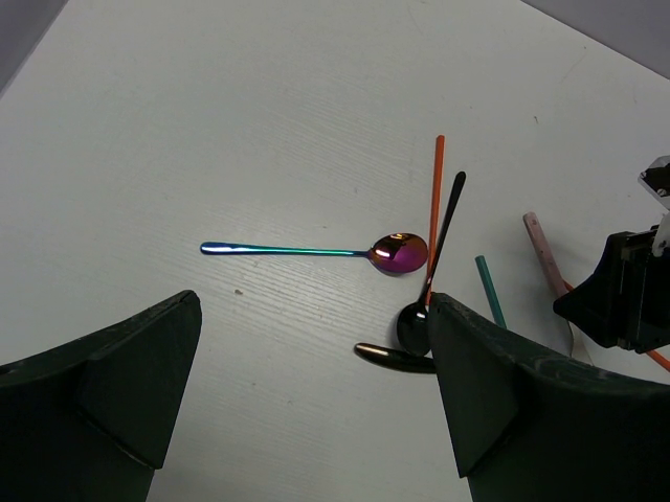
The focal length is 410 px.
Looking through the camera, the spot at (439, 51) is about 19.1 in away.
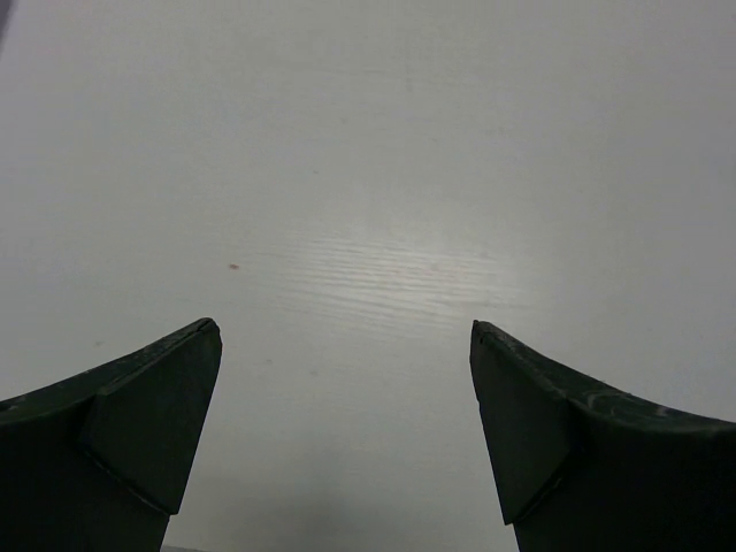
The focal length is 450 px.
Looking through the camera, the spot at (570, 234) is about 14.1 in away.
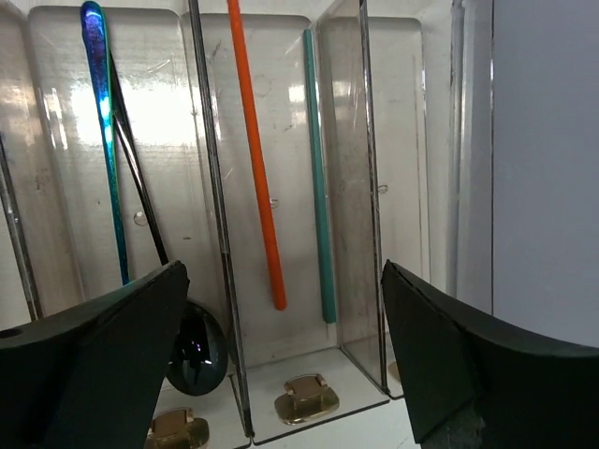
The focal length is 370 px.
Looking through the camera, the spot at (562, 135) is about 9.8 in away.
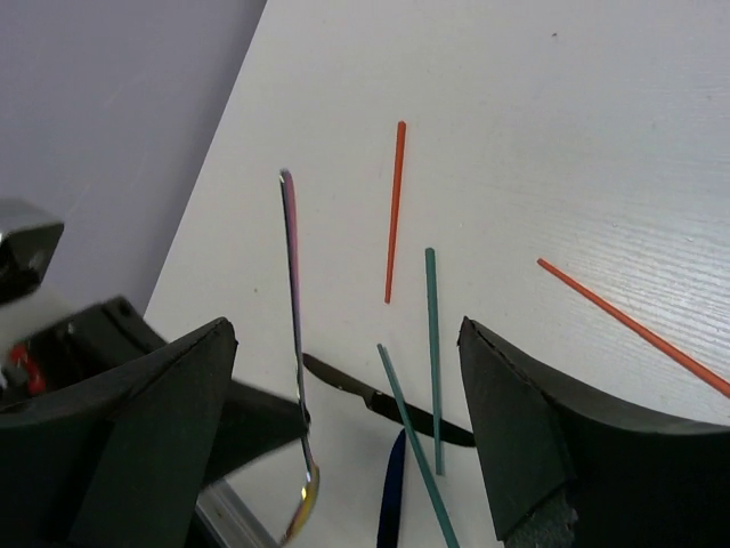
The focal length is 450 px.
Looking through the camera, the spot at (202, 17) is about 27.0 in away.
